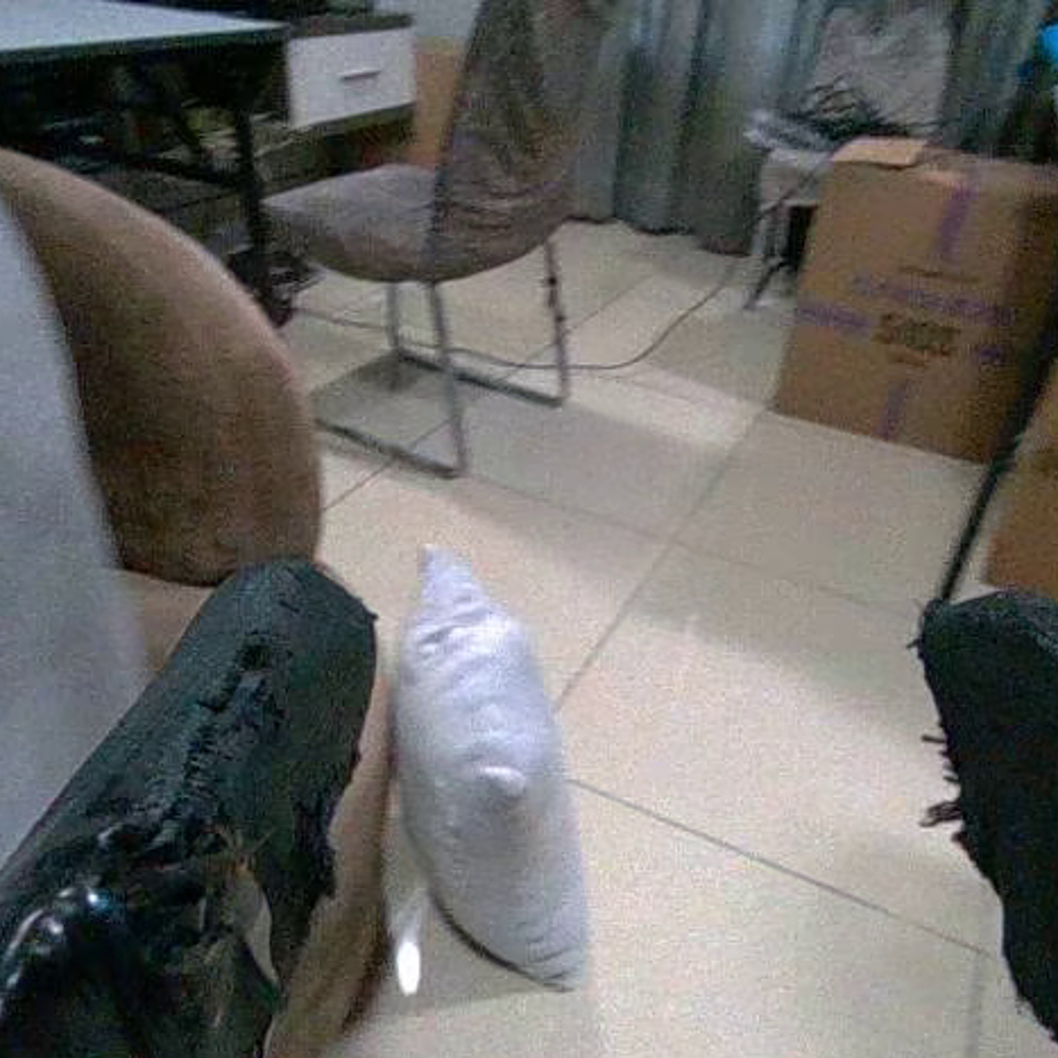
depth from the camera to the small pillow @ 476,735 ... 69.1 cm
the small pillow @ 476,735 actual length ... 40.6 cm
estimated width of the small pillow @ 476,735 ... 13.6 cm
